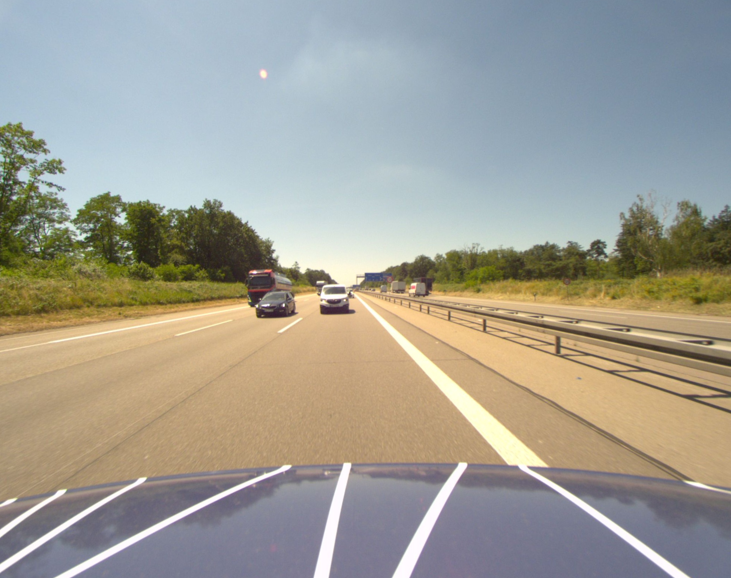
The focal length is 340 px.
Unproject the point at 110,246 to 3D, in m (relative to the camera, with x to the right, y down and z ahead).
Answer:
(-48.31, -7.90, 61.59)

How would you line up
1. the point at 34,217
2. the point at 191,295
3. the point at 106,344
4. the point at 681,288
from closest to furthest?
the point at 106,344 < the point at 681,288 < the point at 191,295 < the point at 34,217

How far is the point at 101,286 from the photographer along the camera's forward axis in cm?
2346

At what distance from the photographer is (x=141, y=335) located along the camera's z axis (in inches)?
521

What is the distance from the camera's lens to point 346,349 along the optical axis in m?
9.11

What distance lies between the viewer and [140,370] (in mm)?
7228

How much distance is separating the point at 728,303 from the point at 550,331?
26.0 metres

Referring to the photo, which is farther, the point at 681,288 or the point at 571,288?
the point at 571,288

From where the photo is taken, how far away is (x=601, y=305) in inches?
1279

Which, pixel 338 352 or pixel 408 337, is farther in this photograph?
pixel 408 337

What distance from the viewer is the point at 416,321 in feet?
52.1

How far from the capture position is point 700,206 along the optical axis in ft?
172

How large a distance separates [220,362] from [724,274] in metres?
35.6

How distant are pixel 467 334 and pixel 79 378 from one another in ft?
34.1

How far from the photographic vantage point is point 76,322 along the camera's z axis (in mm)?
17104

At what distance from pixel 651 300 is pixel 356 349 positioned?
3129cm

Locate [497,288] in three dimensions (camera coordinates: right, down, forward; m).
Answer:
(22.44, 0.04, 60.56)

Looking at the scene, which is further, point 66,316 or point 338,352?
point 66,316

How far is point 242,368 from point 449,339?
20.3 feet

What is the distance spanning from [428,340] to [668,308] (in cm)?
2623

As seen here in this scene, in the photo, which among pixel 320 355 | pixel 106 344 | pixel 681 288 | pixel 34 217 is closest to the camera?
pixel 320 355

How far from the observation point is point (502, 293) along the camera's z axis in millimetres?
57259

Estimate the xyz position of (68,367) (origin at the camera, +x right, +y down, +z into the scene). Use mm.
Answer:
(-7062, 1846, 7647)
